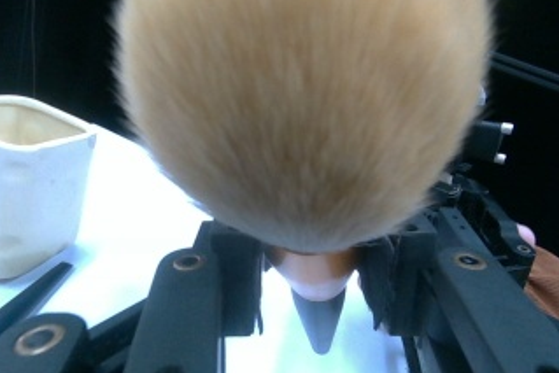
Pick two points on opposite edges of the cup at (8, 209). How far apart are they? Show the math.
Actual size ≈ 13.7 cm
Edge pixels: (8, 97), (8, 277)
Size in the image = 277 − 97 = 180 px
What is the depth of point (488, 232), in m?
0.19
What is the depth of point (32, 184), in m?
0.24
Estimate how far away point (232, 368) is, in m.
0.27
